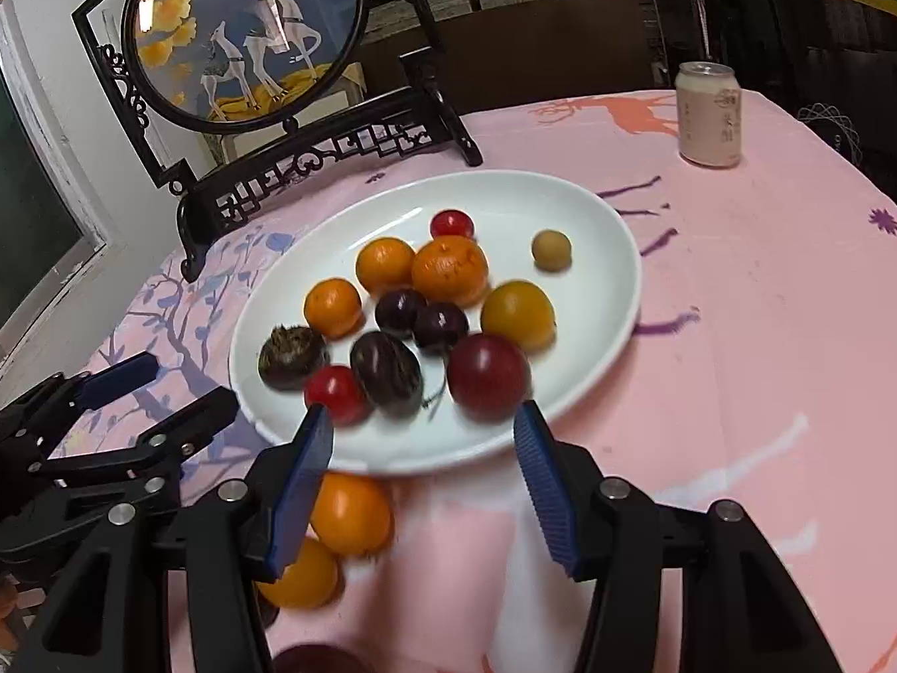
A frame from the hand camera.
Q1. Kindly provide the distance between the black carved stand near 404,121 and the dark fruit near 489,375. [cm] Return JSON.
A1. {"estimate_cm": 39.2}

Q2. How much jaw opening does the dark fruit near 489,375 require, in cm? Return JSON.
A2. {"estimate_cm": 3.6}

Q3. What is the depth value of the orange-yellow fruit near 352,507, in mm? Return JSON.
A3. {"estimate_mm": 150}

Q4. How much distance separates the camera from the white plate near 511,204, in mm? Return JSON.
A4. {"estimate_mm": 299}

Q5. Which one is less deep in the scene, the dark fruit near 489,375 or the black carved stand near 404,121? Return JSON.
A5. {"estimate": "dark fruit"}

